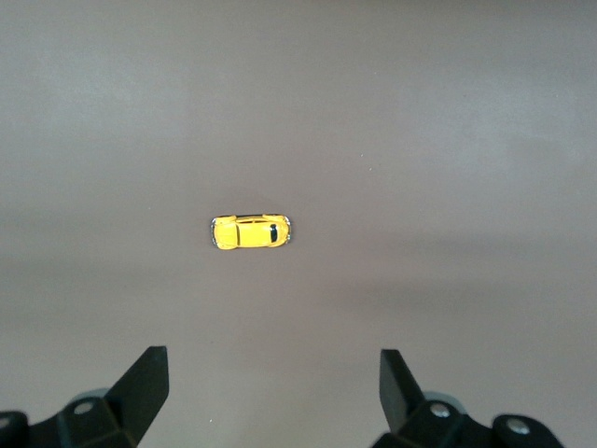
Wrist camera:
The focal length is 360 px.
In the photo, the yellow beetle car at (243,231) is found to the left of the gripper.
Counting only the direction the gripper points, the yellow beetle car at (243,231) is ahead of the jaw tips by 33.7 cm.
